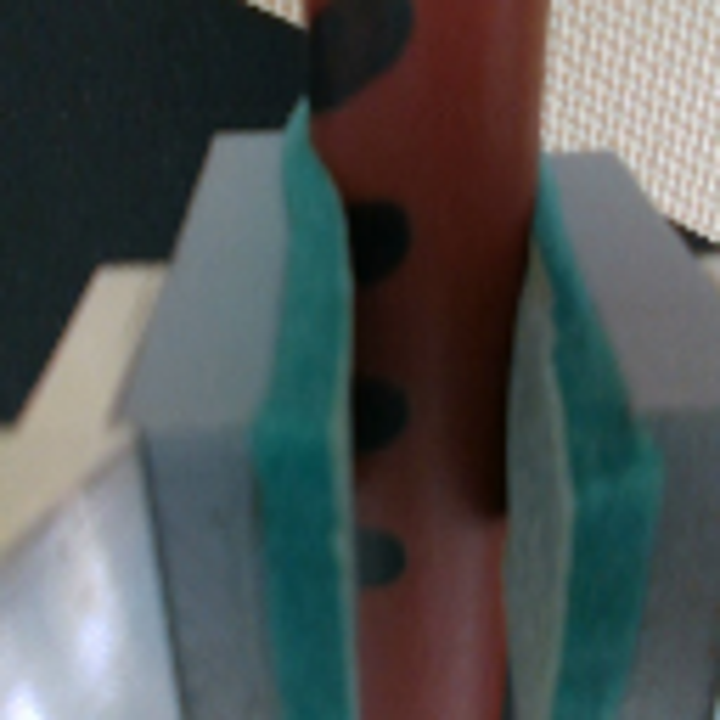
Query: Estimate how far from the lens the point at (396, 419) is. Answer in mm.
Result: Roughly 81 mm from the viewpoint.
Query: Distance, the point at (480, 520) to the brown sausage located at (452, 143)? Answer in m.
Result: Around 0.036 m.
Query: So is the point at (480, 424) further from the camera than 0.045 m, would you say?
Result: Yes
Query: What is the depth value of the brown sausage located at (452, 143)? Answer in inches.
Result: 2.8 in or so.
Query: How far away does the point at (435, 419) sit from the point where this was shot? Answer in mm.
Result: 81 mm or so.
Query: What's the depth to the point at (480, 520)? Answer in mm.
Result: Its depth is about 87 mm.
